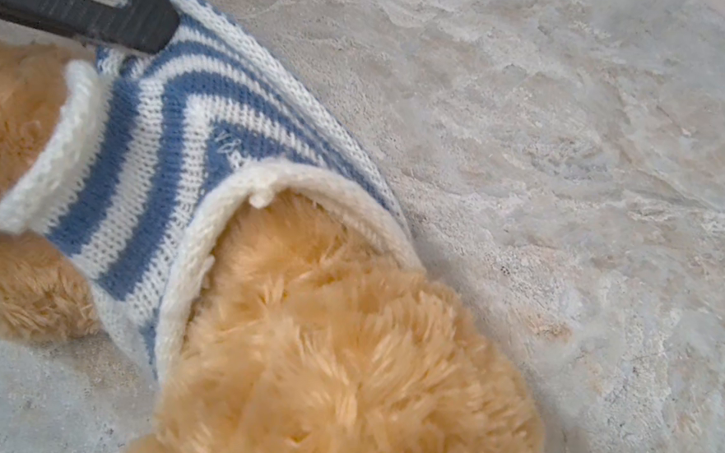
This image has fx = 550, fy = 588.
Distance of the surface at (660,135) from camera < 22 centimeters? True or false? False.
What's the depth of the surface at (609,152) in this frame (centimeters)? Its depth is about 39.6 centimeters.
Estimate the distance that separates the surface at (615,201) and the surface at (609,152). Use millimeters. Roughly 43 millimeters in a straight line.
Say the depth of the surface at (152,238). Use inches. I'd say 6.4 inches.
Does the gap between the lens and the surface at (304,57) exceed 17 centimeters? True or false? True.
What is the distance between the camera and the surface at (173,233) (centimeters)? 16.1 centimeters from the camera.
